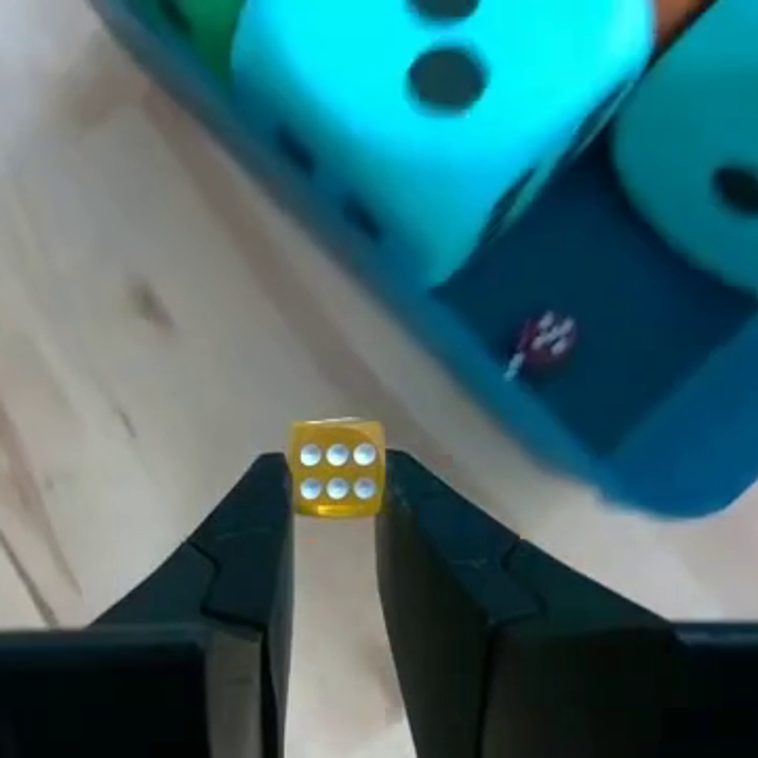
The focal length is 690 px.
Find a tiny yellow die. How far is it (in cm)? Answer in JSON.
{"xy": [337, 451], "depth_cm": 10.4}
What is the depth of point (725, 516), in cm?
20.6
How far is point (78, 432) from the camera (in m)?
0.228
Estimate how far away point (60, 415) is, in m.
0.230
